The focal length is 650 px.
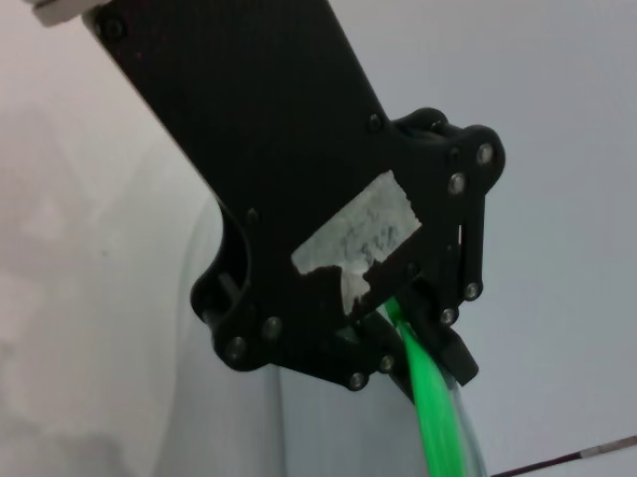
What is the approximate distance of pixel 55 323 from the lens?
0.30 m

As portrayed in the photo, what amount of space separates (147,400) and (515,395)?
0.23m

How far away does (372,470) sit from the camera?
0.43 m

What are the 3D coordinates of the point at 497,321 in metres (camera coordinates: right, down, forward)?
(0.118, 0.055, 0.430)

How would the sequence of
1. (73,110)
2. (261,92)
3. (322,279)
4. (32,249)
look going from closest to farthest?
(261,92), (322,279), (32,249), (73,110)

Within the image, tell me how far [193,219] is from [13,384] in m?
0.15

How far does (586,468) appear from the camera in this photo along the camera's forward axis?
38.3 cm

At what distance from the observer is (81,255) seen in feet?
1.06

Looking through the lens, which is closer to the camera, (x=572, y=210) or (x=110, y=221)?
(x=110, y=221)

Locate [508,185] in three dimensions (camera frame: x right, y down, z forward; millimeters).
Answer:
(127, -35, 440)

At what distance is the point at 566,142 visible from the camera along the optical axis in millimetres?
420

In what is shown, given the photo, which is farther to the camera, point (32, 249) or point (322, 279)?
point (32, 249)

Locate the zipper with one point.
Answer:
(439, 425)

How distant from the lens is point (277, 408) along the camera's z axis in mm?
384

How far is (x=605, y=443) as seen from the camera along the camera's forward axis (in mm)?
379

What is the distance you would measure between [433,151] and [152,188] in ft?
0.88

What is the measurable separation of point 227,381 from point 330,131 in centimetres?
26.0

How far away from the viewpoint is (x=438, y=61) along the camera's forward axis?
491 mm
